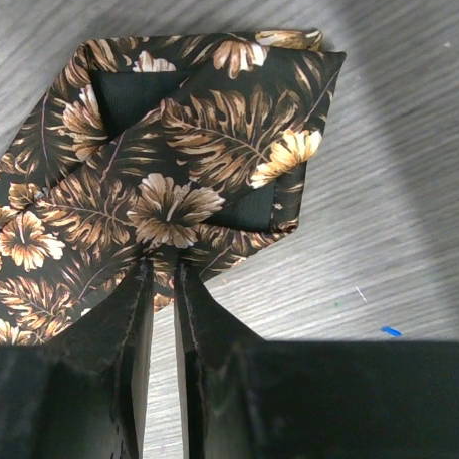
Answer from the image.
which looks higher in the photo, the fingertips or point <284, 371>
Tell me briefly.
The fingertips are higher in the photo.

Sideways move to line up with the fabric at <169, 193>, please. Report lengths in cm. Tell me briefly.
From here, 0.3 cm to the right.

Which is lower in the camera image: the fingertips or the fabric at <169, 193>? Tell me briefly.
The fingertips are lower in the camera image.

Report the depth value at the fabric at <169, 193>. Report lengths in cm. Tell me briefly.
About 12.5 cm.

